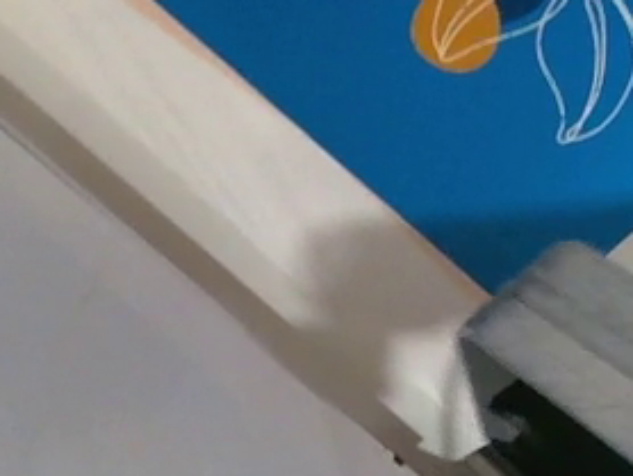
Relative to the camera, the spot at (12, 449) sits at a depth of 49 centimeters.
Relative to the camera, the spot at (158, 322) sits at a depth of 64 centimeters.
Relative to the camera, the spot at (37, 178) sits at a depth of 67 centimeters.
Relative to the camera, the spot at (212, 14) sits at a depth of 68 centimeters.
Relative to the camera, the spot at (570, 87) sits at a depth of 62 centimeters.
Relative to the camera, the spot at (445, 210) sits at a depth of 68 centimeters.
